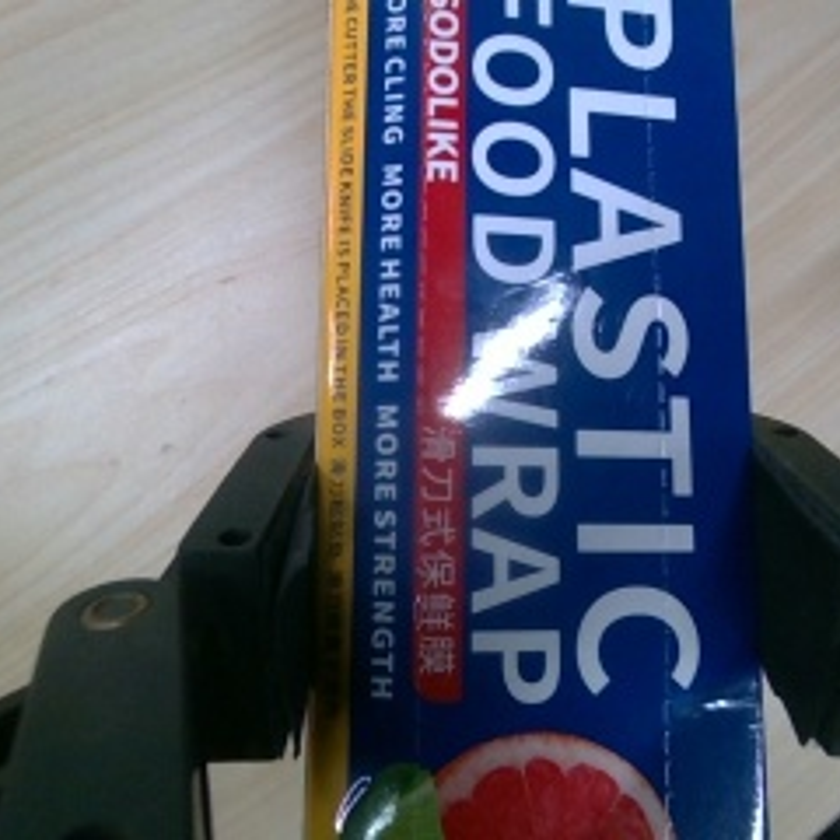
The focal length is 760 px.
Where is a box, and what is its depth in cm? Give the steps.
Location: (551, 404)
Endpoints: (362, 420), (750, 420)
Size in the image = 750 − 362 = 388 px
Real size ≈ 4.8 cm
Depth = focal length × real size / size in the image = 760 × 4.8 / 388 = 9.4 cm
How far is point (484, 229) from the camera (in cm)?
9.4
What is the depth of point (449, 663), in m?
0.08
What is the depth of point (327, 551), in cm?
8.7
